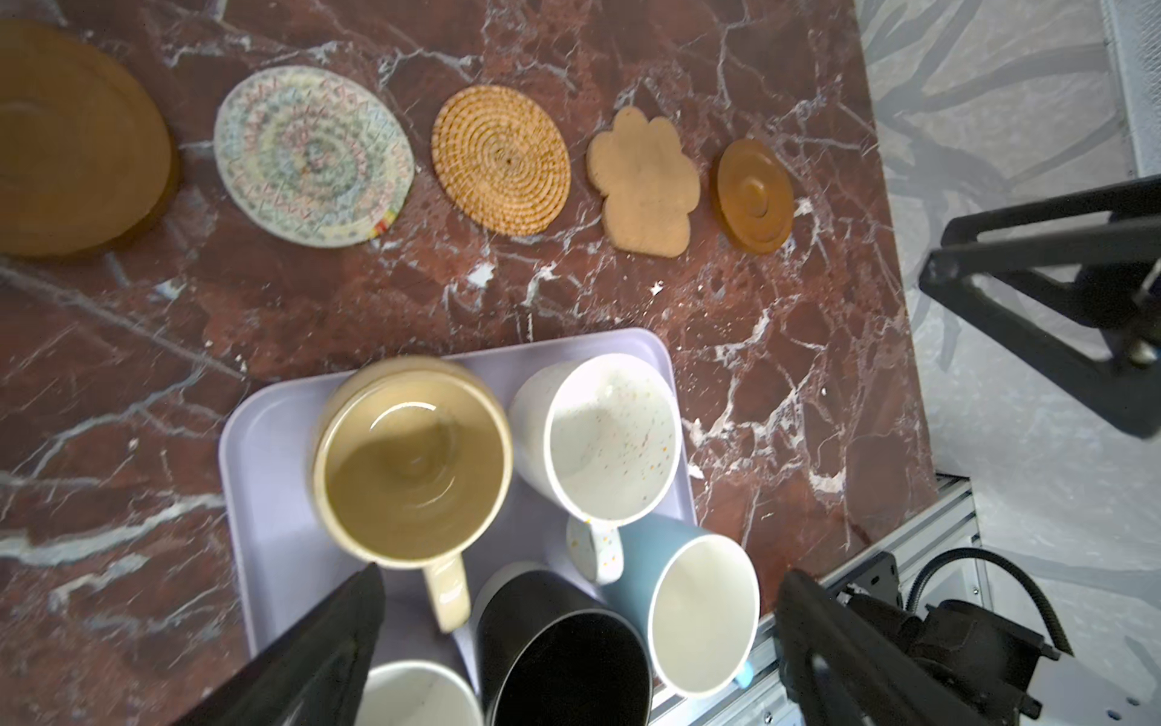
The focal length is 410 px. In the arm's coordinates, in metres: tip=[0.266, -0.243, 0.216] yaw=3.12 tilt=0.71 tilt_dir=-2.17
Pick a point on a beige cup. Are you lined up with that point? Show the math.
Beige cup: pixel (413, 449)
Spot straight below the gripper: (460, 490)
Gap right in the picture ≈ -0.022 m
Gap up in the picture ≈ 0.019 m
Picture right, in the arm's axes = (cos(yaw), sin(yaw)) = (cos(3.12), sin(3.12)) = (-1.000, 0.022)
Picture up, in the arm's axes = (-sin(yaw), cos(yaw)) = (-0.022, -1.000)
Move = gap right × picture right + gap up × picture up = -0.022 × (-1.000, 0.022) + 0.019 × (-0.022, -1.000) = (0.022, -0.019) m
Goal = tip + move = (0.266, -0.243) + (0.022, -0.019) = (0.288, -0.262) m
Distance to move = √(0.022² + (-0.019)²) = 0.029 m
Lined up (within 0.02 m)? 0.029 ≥ 0.02, so no
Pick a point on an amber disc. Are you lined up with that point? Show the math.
Amber disc: pixel (751, 190)
Spot straight below the gripper: (460, 490)
Gap right in the picture ≈ 0.294 m
Gap up in the picture ≈ 0.251 m
Picture right, in the arm's axes = (cos(yaw), sin(yaw)) = (cos(3.12), sin(3.12)) = (-1.000, 0.022)
Picture up, in the arm's axes = (-sin(yaw), cos(yaw)) = (-0.022, -1.000)
Move = gap right × picture right + gap up × picture up = 0.294 × (-1.000, 0.022) + 0.251 × (-0.022, -1.000) = (-0.300, -0.245) m
Goal = tip + move = (0.266, -0.243) + (-0.300, -0.245) = (-0.034, -0.488) m
Distance to move = √((-0.300)² + (-0.245)²) = 0.387 m
Lined up (within 0.02 m)? 0.387 ≥ 0.02, so no
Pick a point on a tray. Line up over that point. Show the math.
Tray: pixel (292, 563)
Spot straight below the gripper: (460, 490)
Gap right in the picture ≈ -0.085 m
Gap up in the picture ≈ -0.042 m
Picture right, in the arm's axes = (cos(yaw), sin(yaw)) = (cos(3.12), sin(3.12)) = (-1.000, 0.022)
Picture up, in the arm's axes = (-sin(yaw), cos(yaw)) = (-0.022, -1.000)
Move = gap right × picture right + gap up × picture up = -0.085 × (-1.000, 0.022) + (-0.042) × (-0.022, -1.000) = (0.086, 0.040) m
Goal = tip + move = (0.266, -0.243) + (0.086, 0.040) = (0.352, -0.203) m
Distance to move = √(0.086² + 0.040²) = 0.095 m
Lined up to begin with (within 0.02 m)? 0.095 ≥ 0.02, so no
